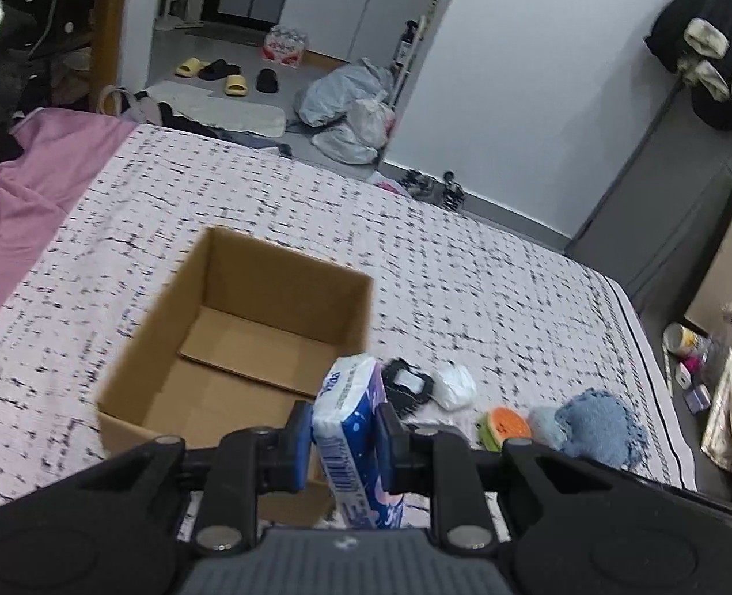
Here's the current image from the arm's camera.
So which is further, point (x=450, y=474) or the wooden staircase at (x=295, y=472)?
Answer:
I can't spot any wooden staircase.
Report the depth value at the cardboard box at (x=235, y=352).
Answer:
The cardboard box at (x=235, y=352) sits about 37.5 centimetres away.
